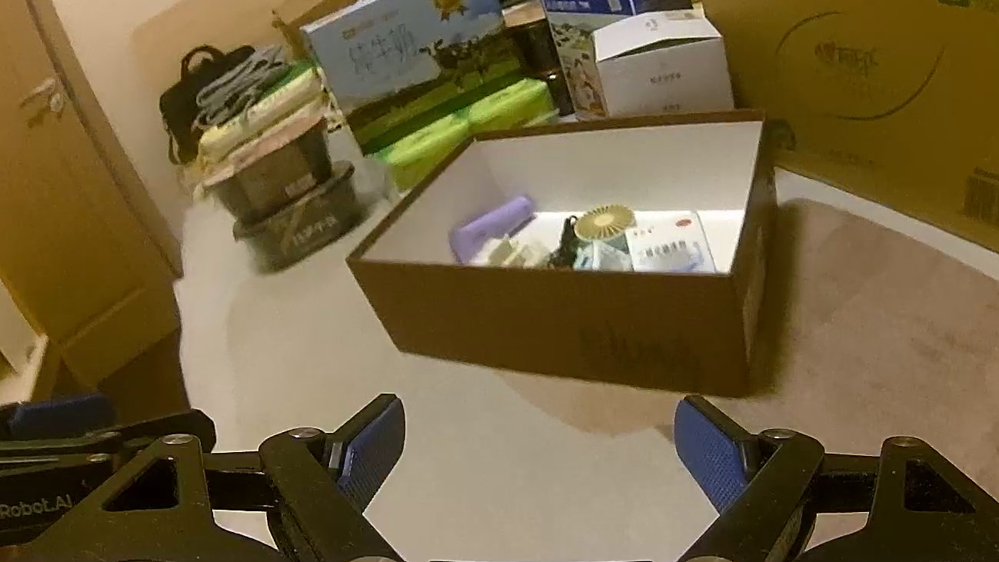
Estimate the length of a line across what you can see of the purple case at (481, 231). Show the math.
Physical size ≈ 11.1 cm
Edge pixels: (453, 251), (530, 199)
Size in pixels = sqrt((530 - 453)^2 + (251 - 199)^2) = 93 px
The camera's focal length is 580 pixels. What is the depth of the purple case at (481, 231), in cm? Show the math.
Depth = focal length * physical size / size in pixels = 580 * 11.1 / 93 = 69.2 cm
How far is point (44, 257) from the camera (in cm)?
140.6
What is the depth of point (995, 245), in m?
0.41
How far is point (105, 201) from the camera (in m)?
1.48
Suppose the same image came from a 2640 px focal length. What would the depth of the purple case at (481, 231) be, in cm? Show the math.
Depth = focal length * physical size / size in pixels = 2640 * 11.1 / 93 = 315.1 cm
